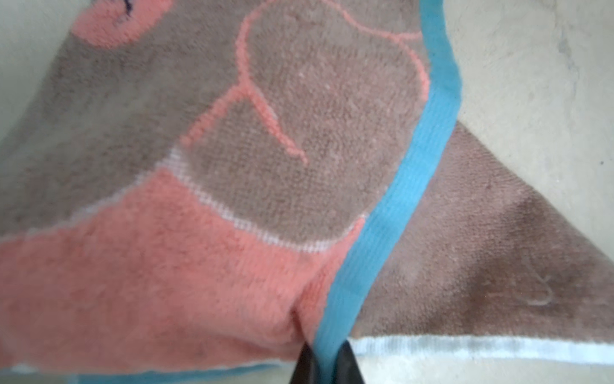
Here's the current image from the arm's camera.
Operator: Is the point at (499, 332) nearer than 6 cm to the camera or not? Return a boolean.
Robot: False
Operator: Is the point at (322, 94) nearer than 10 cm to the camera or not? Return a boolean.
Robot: True
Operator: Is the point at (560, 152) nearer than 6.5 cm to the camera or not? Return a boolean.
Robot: False
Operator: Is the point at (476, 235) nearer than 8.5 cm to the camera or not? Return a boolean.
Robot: False
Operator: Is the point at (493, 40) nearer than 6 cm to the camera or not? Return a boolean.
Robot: False
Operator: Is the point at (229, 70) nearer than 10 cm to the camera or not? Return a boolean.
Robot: True
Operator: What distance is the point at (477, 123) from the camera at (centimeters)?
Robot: 12.3
